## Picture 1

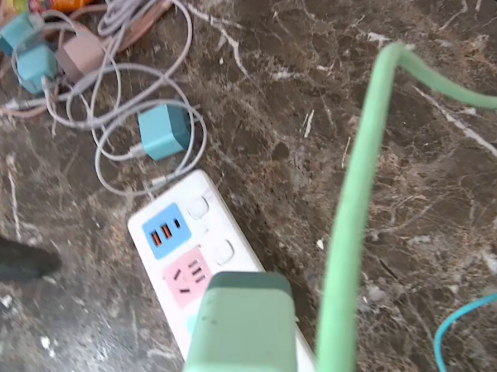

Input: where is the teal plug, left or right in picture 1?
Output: left
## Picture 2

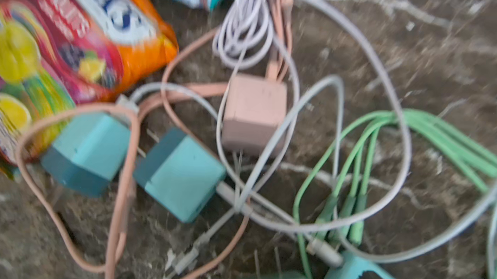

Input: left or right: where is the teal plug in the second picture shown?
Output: left
